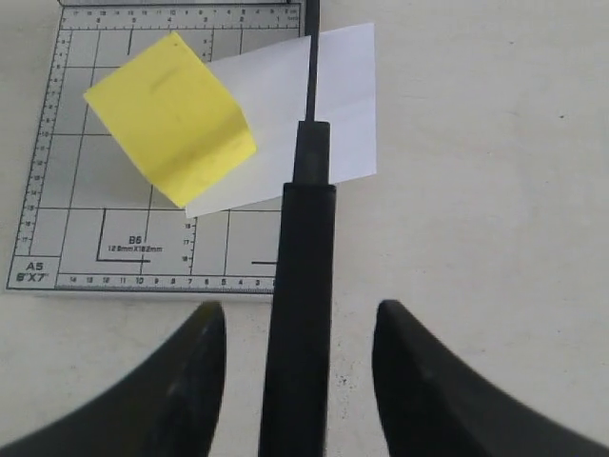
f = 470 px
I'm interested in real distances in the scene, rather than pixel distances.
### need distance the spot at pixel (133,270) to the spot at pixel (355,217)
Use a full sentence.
The spot at pixel (133,270) and the spot at pixel (355,217) are 0.147 m apart.

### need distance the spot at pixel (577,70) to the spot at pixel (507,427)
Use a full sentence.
The spot at pixel (577,70) and the spot at pixel (507,427) are 0.349 m apart.

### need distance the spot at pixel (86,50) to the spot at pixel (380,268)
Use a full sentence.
The spot at pixel (86,50) and the spot at pixel (380,268) are 0.252 m apart.

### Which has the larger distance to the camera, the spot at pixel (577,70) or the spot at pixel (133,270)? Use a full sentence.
Checking the spot at pixel (577,70) against the spot at pixel (133,270), the farther from the camera turns out to be the spot at pixel (577,70).

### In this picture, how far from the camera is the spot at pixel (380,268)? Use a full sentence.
As far as I can tell, the spot at pixel (380,268) is 0.311 m from the camera.

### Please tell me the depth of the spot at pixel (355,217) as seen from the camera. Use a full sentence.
The picture puts the spot at pixel (355,217) at a depth of 0.322 m.

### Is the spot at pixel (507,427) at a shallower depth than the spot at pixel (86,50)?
yep

